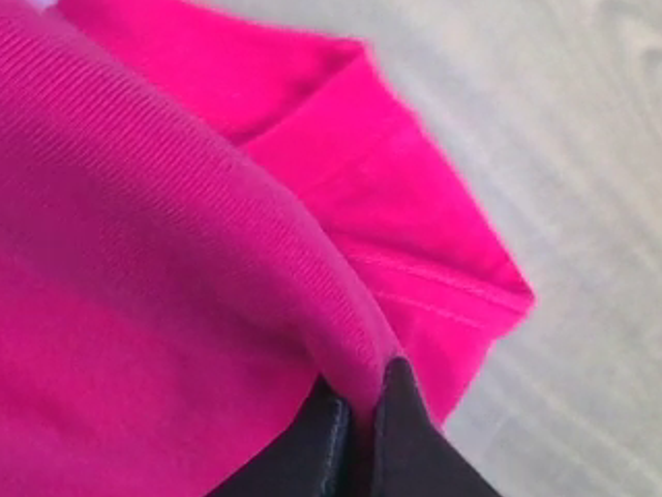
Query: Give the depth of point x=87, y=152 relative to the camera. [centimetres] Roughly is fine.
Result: 11 centimetres
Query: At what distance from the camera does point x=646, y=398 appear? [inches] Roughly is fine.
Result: 9 inches
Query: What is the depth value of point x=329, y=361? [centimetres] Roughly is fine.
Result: 12 centimetres
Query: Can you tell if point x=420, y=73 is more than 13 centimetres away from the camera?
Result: yep
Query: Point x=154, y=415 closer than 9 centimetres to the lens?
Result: nope
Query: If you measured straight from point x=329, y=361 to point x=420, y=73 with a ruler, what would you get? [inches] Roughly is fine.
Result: 4 inches
